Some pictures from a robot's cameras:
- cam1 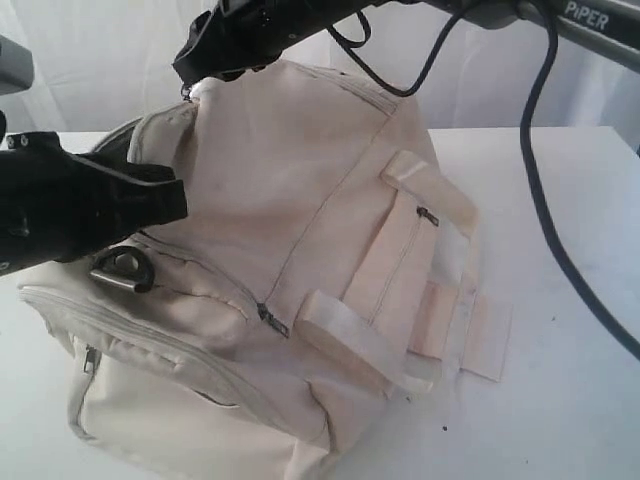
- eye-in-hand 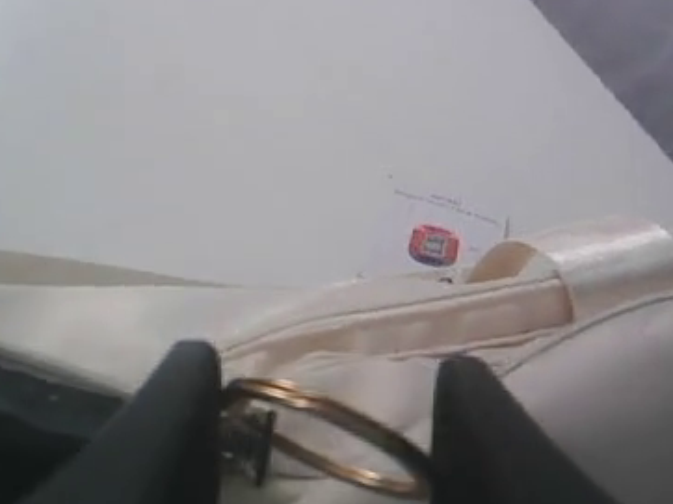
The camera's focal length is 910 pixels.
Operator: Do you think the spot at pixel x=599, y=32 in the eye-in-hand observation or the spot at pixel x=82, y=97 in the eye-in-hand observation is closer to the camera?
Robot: The spot at pixel x=82, y=97 in the eye-in-hand observation.
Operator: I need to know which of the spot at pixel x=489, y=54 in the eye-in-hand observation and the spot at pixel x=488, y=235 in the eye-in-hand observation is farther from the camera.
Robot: The spot at pixel x=489, y=54 in the eye-in-hand observation.
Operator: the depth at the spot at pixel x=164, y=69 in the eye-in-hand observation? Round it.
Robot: 21 inches.
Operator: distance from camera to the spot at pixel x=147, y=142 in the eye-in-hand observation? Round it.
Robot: 20 inches.
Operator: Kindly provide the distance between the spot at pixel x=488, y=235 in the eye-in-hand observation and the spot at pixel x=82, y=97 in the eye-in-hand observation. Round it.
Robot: 9 inches.
